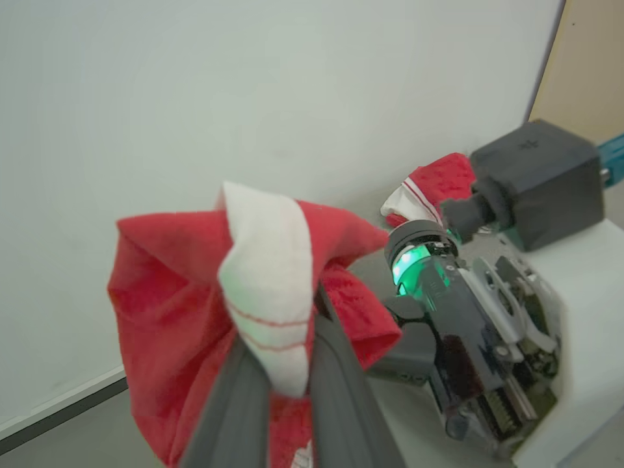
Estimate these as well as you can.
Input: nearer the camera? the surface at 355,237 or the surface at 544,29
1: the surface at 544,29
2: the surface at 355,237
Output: 2
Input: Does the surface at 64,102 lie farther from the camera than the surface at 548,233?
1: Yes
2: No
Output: 1
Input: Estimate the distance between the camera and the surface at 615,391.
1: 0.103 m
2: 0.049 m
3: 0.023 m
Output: 1
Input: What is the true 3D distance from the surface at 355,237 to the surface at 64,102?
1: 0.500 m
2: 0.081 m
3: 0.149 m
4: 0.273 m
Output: 1
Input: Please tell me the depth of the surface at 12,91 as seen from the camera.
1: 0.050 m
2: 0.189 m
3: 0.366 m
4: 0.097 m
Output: 3
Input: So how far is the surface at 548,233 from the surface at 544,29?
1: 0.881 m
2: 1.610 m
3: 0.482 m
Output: 2
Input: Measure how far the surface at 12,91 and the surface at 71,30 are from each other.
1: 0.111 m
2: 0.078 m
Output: 1
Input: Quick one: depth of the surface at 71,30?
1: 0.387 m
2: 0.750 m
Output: 1
